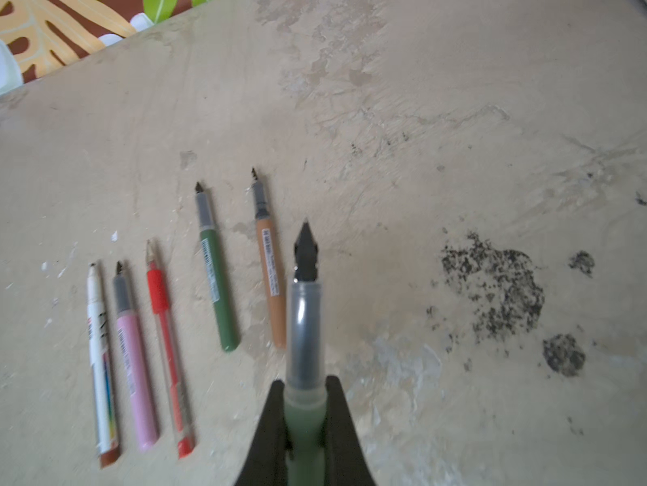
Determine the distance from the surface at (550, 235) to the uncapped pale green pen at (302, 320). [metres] 0.171 m
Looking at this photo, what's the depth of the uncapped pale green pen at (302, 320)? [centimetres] 6.9 cm
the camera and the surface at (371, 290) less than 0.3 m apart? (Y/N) Y
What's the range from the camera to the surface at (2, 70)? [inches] 11.9 in
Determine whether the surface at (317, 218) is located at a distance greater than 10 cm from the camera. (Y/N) Y
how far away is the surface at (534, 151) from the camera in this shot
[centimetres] 18.7 cm
